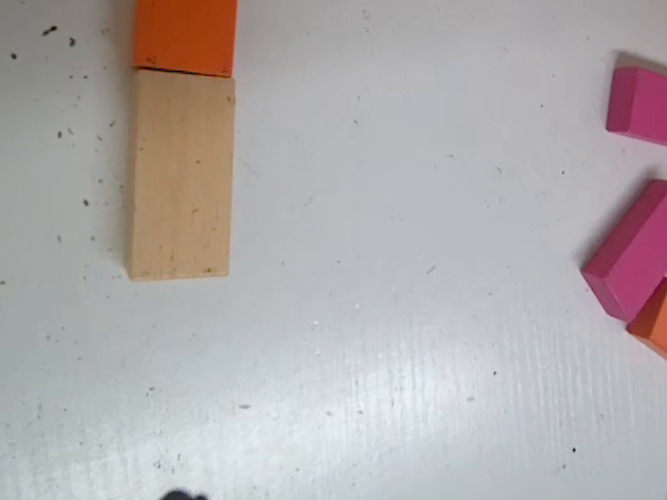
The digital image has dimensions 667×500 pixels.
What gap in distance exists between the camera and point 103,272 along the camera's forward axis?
0.735ft

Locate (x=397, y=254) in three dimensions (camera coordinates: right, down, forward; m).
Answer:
(0.026, 0.001, 0.259)

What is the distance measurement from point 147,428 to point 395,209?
0.352 feet

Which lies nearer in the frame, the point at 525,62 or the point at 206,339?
the point at 206,339

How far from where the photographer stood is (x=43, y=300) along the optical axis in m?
0.220

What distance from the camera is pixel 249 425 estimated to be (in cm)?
24.8

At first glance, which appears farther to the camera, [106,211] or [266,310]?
[266,310]

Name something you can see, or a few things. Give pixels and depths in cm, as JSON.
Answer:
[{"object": "wood block", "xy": [177, 175], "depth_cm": 21.2}]

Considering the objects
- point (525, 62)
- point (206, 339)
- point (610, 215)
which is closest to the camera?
point (206, 339)

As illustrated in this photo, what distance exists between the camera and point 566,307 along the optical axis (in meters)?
0.293

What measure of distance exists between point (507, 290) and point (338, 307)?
0.076m

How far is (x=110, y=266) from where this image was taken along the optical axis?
0.737ft

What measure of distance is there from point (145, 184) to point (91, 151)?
22 millimetres

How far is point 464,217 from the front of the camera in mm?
267

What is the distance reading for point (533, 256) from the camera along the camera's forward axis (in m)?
0.282

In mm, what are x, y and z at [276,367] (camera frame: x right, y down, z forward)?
(-18, 37, 249)

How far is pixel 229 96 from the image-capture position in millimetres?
214

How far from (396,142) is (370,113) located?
0.015 meters
